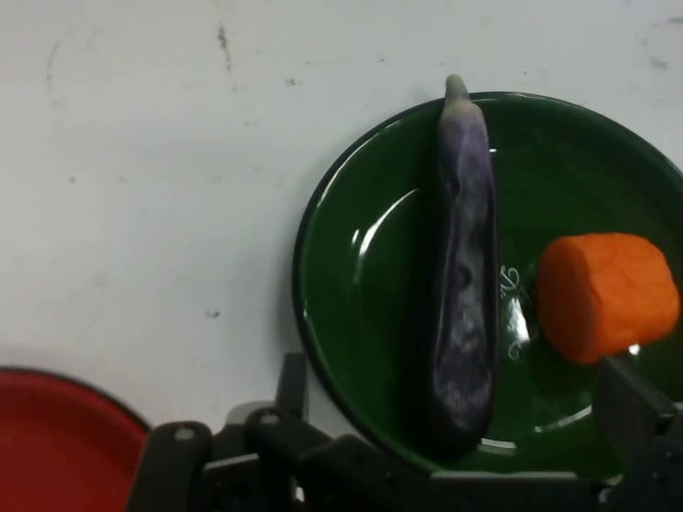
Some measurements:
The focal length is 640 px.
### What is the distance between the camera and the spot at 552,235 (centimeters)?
36.7 centimeters

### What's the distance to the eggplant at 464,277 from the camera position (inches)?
12.3 inches

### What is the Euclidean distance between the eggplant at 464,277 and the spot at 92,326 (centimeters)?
20.0 centimeters

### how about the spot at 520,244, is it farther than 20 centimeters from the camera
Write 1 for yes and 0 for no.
1

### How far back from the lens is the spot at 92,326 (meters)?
0.351 meters

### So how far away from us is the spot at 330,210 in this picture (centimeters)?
34.8 centimeters

